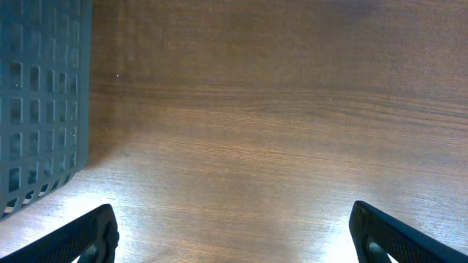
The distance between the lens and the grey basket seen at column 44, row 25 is 26.8 cm.
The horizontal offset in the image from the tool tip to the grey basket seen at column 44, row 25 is 21.7 cm to the left.
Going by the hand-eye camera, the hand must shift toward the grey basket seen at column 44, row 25 up.
